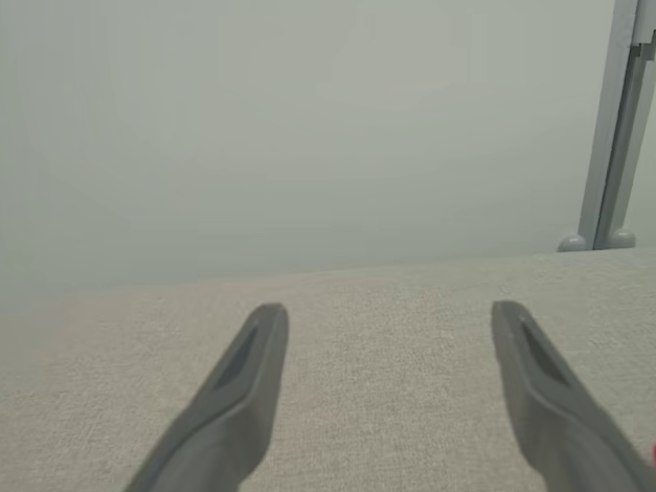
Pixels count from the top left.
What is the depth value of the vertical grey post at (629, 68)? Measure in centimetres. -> 60.9 cm
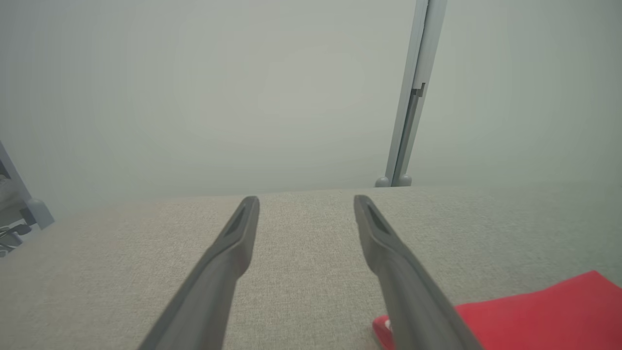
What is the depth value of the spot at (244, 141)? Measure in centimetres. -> 60.8 cm
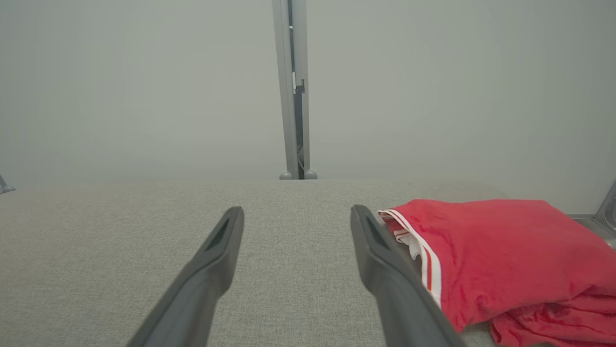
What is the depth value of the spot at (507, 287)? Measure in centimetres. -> 22.4 cm
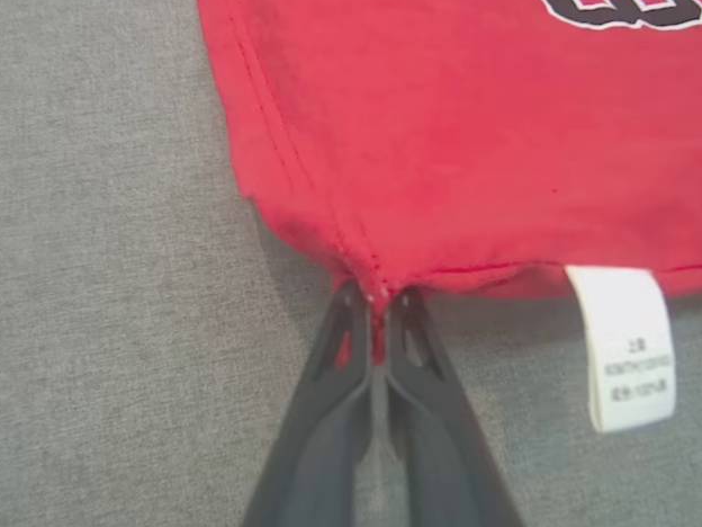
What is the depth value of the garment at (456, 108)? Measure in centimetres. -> 20.2 cm
